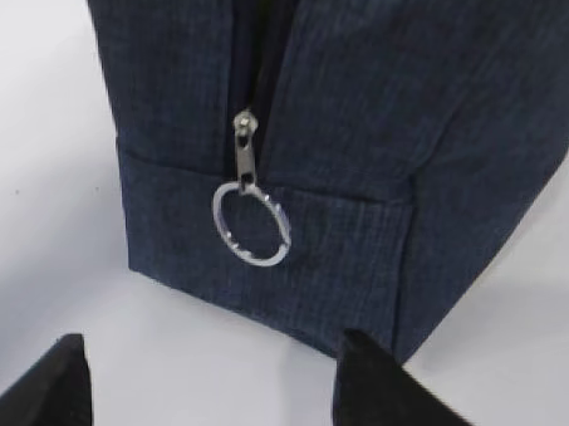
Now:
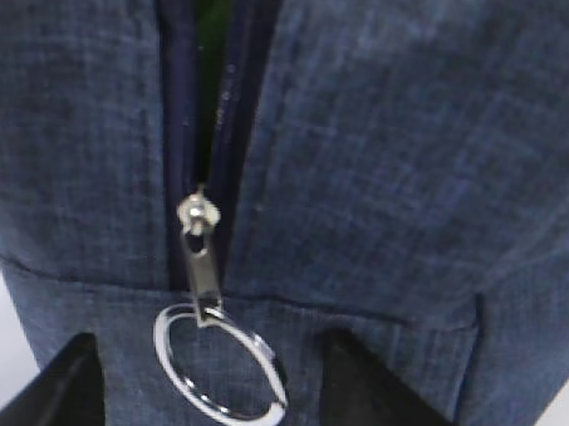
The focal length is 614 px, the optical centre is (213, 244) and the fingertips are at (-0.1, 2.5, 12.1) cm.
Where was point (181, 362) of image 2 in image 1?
[226, 227]
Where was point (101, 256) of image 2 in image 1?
[184, 151]
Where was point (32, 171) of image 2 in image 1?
[151, 94]
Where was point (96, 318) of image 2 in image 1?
[176, 192]
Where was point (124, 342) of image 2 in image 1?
[192, 210]
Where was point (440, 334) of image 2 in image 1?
[388, 207]
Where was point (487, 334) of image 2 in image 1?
[420, 211]
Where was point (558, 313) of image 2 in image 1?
[469, 204]
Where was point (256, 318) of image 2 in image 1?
[276, 197]
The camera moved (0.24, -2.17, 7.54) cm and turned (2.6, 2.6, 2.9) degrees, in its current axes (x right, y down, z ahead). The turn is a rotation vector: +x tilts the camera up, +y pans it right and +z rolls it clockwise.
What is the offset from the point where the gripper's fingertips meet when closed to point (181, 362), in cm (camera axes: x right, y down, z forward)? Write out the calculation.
Match in image 1: (226, 227)
Lens distortion: small
With the camera's turn undone = (226, 227) rotated by (-2.6, -2.6, -2.9) degrees = (198, 255)
Disparity in y = 255 - 362 = -107 px
Pixels from centre = 255 - 244 = 11 px
Depth = (focal length * move down - pixels from centre * move ahead) / disparity = (614 * (-2.17) - 11 * 7.54) / (-107) = (-1332.38 - 82.94) / (-107) = -1415.32 / (-107) = 13.2 cm
Right of the camera = (x - centre x) * depth / focal length = (181 - 213) * 13.2 / 614 = -0.7 cm
Down from the camera = (y - centre y) * depth / focal length = (362 - 244) * 13.2 / 614 = 2.5 cm
Offset = (right, down, depth) - fingertips = (-0.7, 2.5, 13.2) - (-0.1, 2.5, 12.1) = (-0.6, 0.0, 1.1) cm
Between the fingers? maybe
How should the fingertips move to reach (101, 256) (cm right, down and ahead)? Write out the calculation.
Match in image 1: (184, 151)
Lens distortion: small
With the camera's turn undone = (184, 151) rotated by (-2.6, -2.6, -2.9) degrees = (152, 181)
Disparity in y = 181 - 256 = -75 px
Pixels from centre = 181 - 244 = -63 px
Depth = (focal length * move down - pixels from centre * move ahead) / disparity = (614 * (-2.17) - (-63) * 7.54) / (-75) = (-1332.38 - (-475.02)) / (-75) = -857.36 / (-75) = 11.4 cm
Right of the camera = (x - centre x) * depth / focal length = (101 - 213) * 11.4 / 614 = -2.1 cm
Down from the camera = (y - centre y) * depth / focal length = (256 - 244) * 11.4 / 614 = 0.2 cm
Offset = (right, down, depth) - fingertips = (-2.1, 0.2, 11.4) - (-0.1, 2.5, 12.1) = (-2.0, -2.3, -0.7) cm
Between the fingers? no
